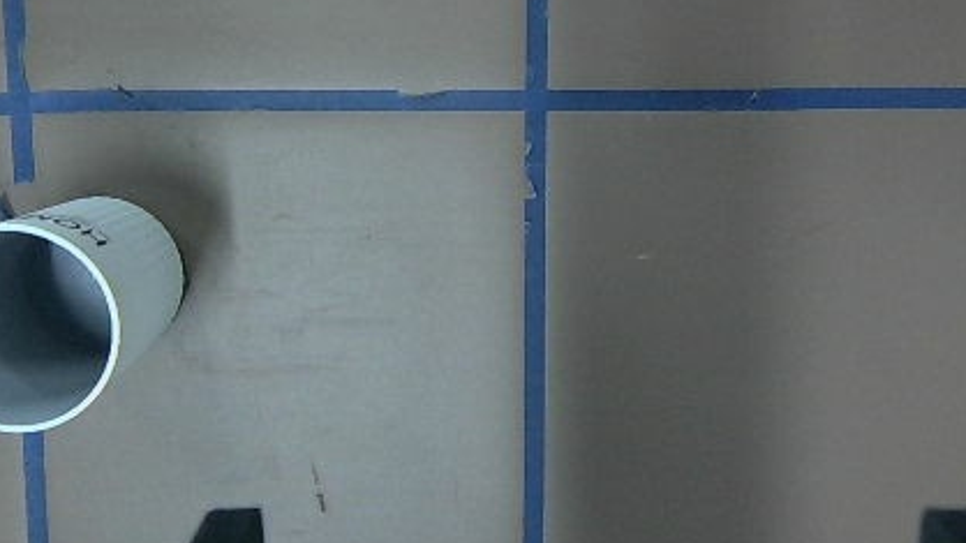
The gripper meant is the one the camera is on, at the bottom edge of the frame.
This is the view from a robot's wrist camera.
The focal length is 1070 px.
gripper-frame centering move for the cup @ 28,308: Left by 24 cm and down by 5 cm
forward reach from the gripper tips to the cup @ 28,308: 34 cm
